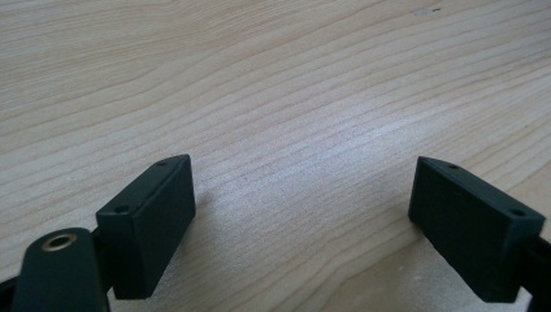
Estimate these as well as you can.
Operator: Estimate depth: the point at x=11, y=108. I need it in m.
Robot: Relative to the camera, the point at x=11, y=108 sits at a depth of 0.126 m.
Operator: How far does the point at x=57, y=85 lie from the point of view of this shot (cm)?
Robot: The estimated depth of the point at x=57, y=85 from the camera is 13.3 cm.
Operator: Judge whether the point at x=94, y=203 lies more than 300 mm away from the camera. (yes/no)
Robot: No.
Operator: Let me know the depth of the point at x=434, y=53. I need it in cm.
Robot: The distance between the lens and the point at x=434, y=53 is 14.6 cm.
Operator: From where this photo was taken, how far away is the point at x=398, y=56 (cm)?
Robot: In camera coordinates, the point at x=398, y=56 has a depth of 14.5 cm.
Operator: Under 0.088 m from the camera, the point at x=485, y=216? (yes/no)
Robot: Yes.
